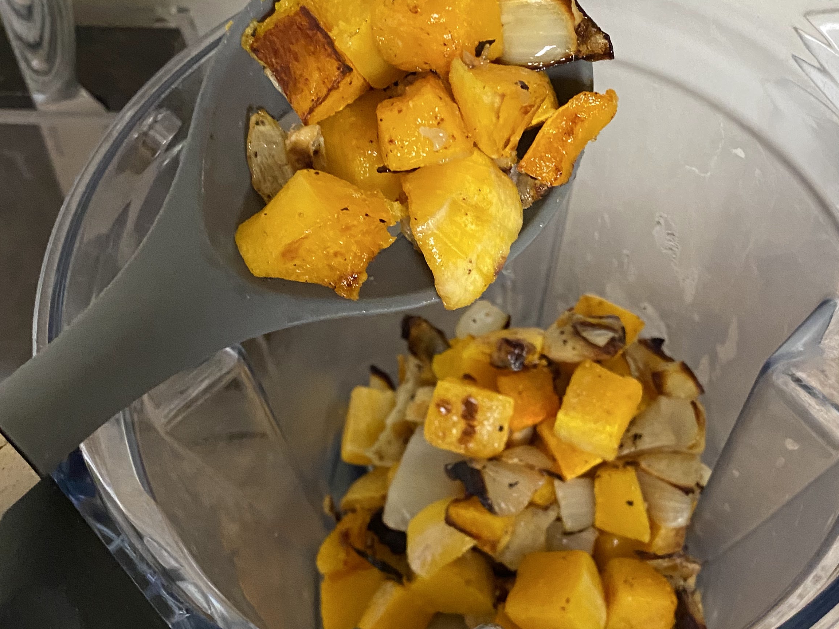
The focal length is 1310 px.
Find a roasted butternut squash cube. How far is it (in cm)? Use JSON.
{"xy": [317, 232], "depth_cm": 29.5}
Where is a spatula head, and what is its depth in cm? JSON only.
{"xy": [240, 197], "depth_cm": 31.4}
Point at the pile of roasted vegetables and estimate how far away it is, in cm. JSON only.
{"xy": [415, 106], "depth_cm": 28.6}
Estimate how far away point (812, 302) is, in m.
0.380
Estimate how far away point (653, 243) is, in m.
0.436
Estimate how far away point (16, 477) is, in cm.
27.1
